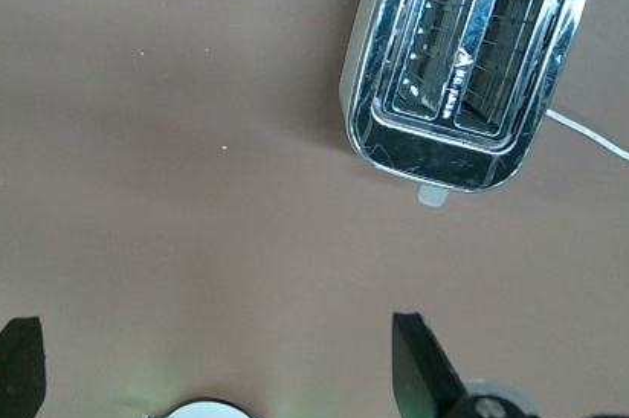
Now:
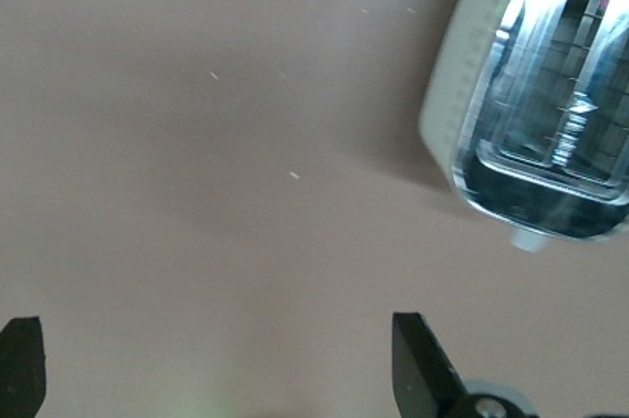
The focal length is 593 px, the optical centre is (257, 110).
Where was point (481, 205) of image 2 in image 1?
[378, 161]
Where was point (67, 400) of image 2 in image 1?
hidden
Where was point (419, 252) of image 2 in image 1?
[348, 218]
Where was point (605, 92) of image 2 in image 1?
[482, 46]
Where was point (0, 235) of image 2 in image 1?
out of view
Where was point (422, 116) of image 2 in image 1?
[340, 83]
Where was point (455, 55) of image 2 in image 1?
[360, 22]
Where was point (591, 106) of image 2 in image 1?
[469, 59]
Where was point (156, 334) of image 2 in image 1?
[102, 308]
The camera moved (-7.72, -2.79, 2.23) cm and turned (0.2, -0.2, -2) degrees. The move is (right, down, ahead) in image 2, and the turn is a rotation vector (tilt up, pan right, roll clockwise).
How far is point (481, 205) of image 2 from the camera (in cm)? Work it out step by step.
In image 1: (378, 161)
Lens distortion: small
Corrected for the turn = (378, 161) rotated by (-0.2, 0.2, 2) degrees = (378, 167)
Shift in x = 378 - 481 = -103 px
Pixels from centre = 378 - 257 = 121 px
Depth = (focal length * move right - pixels from centre * move ahead) / shift = (593 * (-7.72) - 121 * 2.23) / (-103) = (-4577.96 - 269.83) / (-103) = -4847.79 / (-103) = 47.1 cm
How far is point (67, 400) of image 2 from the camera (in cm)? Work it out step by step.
In image 1: hidden, so can't triangulate
Estimated depth: about 74.7 cm
